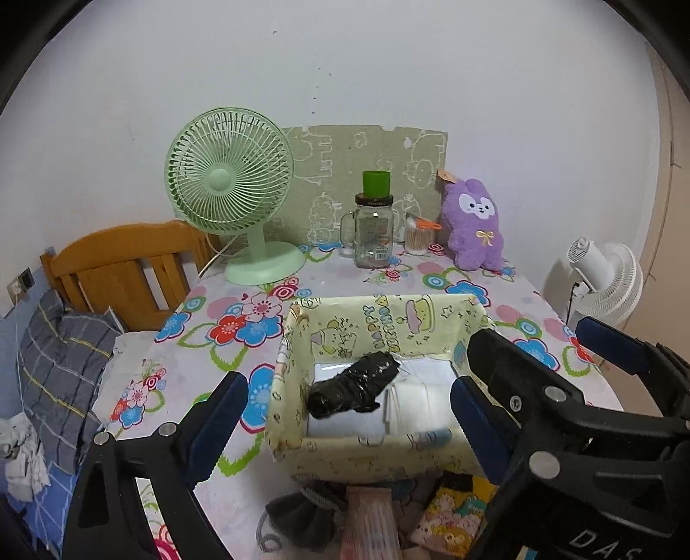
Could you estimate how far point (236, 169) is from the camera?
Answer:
The camera is 32.4 centimetres from point (236, 169).
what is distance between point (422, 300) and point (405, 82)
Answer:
It's about 50.0 centimetres.
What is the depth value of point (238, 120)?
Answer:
Point (238, 120) sits about 29.1 centimetres away.
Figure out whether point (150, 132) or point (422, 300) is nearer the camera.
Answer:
It looks like point (422, 300) is nearer.
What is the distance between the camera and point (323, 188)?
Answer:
Approximately 56.3 centimetres.
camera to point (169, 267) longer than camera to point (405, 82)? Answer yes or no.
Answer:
yes
